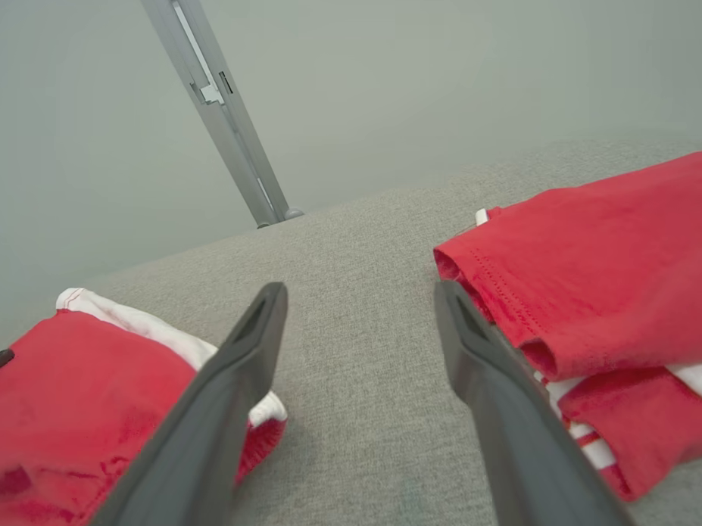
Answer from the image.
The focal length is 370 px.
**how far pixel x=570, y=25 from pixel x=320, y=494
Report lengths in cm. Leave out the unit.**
65.0

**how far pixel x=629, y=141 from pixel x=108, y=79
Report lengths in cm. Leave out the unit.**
67.3

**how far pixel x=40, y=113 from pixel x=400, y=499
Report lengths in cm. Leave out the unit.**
73.7

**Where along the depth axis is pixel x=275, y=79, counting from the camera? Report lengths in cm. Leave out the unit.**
56.8

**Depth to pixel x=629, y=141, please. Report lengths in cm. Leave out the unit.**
32.7

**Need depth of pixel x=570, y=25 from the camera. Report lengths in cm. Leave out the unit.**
51.7

